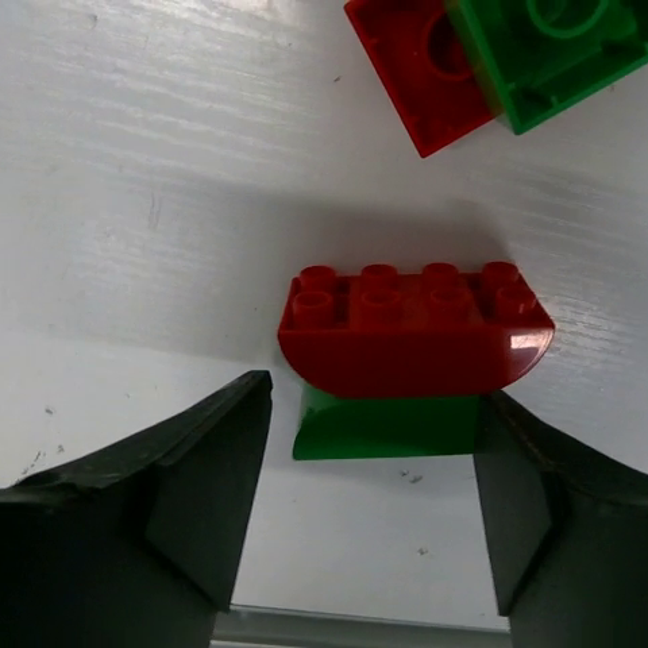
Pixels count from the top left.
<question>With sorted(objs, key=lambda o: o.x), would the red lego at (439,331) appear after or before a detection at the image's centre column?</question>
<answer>After</answer>
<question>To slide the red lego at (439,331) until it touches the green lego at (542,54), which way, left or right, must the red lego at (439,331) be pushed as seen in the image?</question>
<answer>Right</answer>
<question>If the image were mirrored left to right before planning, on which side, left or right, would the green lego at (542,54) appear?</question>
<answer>Left</answer>
